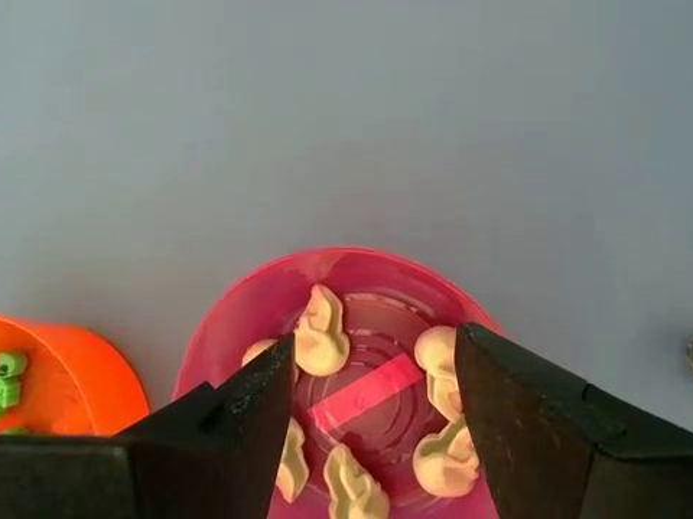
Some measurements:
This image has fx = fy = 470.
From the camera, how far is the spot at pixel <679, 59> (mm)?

Roughly 168 mm

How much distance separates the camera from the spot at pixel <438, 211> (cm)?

Roughly 18.4 cm

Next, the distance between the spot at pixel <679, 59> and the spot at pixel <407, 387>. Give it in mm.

Roughly 150 mm

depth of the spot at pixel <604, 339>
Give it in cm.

Roughly 17.1 cm

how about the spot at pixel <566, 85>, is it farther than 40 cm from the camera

No

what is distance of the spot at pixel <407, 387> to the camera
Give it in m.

Roughly 0.181 m

